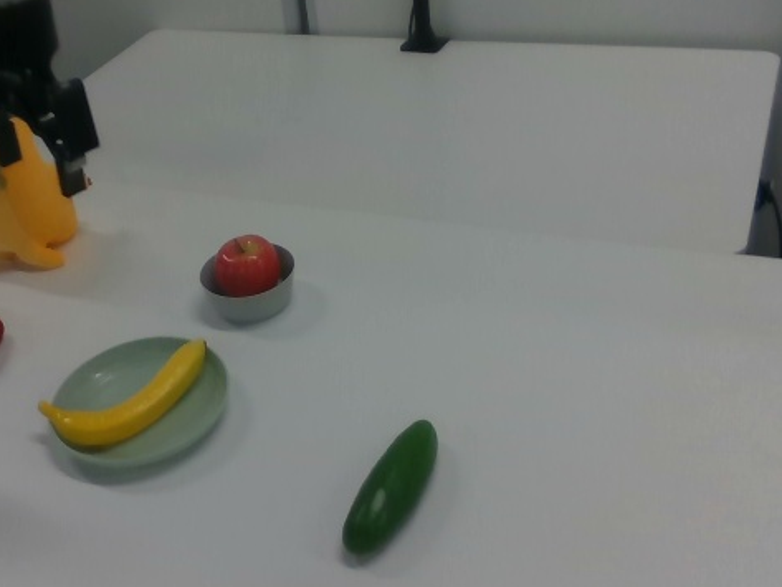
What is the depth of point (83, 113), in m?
0.788
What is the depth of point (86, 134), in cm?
80.2
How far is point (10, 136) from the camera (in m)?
0.882
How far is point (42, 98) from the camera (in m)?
0.791
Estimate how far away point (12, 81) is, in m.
0.805
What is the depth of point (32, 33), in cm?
76.9
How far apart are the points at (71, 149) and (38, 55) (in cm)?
7.7
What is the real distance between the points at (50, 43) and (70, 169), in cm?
10.1
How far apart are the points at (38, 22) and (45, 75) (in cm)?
4.2
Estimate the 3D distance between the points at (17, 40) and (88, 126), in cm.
8.4
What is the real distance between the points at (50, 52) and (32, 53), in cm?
1.8
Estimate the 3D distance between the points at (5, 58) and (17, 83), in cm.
3.5
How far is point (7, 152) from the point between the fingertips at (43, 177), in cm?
4.6
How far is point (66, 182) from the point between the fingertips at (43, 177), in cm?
5.2
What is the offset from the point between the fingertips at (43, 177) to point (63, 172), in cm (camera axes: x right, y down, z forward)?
2.8, 0.0, -4.9
